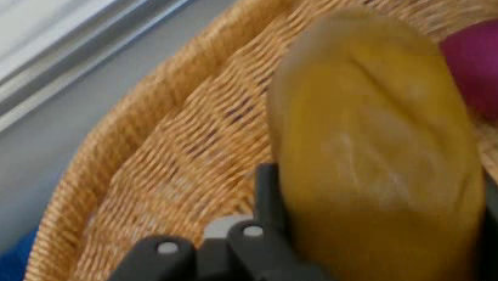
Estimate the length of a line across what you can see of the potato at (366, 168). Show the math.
Real span ≈ 4.3 cm
Endpoints: (279, 189), (477, 143)
Span in the image = √((477 - 279)² + (189 - 143)²) = 203 px
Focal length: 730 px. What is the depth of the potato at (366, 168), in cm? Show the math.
Distance = focal length · real span / span in the image = 730 · 4.3 / 203 = 15.5 cm
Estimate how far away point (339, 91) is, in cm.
15.4
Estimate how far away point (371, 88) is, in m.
0.15
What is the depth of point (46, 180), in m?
0.60
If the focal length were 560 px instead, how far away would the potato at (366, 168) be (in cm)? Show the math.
Distance = focal length · real span / span in the image = 560 · 4.3 / 203 = 11.9 cm
